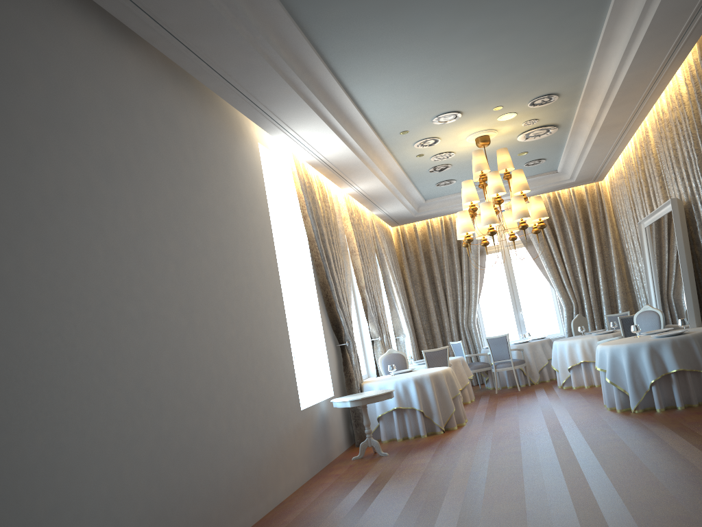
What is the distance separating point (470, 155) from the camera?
35.3 feet

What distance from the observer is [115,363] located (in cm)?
401

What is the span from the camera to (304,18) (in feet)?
17.8

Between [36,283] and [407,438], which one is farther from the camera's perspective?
[407,438]

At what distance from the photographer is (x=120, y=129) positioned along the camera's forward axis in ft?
15.2

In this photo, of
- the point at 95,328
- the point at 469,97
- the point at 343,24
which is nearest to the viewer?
the point at 95,328

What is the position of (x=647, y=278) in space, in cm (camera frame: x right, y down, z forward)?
(510, 25, 1045)

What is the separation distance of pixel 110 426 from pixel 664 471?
4175mm

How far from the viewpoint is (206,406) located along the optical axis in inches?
198

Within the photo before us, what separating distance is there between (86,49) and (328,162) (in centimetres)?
472

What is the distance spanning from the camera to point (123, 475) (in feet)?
12.7

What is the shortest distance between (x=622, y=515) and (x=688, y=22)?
16.5ft

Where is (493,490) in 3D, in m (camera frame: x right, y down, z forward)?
(1.20, 1.91, 5.12)

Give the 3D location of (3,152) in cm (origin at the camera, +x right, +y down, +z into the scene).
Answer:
(-196, -63, 343)

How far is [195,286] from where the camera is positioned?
5.26 metres

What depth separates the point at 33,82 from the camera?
3798 mm

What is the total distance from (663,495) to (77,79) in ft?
16.4

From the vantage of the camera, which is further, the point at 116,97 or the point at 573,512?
the point at 116,97

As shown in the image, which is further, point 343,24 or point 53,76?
point 343,24

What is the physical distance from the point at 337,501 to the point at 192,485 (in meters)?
1.63

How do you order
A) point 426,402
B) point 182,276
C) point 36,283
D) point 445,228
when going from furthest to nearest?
point 445,228, point 426,402, point 182,276, point 36,283

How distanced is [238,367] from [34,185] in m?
2.71

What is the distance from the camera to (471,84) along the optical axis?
24.9 feet
